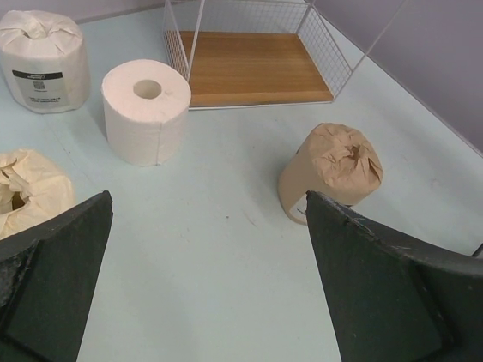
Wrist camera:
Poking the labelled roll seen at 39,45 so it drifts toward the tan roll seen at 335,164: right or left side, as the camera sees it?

left

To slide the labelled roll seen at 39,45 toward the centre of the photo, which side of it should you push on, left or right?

left

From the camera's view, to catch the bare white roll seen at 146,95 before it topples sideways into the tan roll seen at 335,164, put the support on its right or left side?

right

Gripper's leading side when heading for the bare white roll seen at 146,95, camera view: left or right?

left

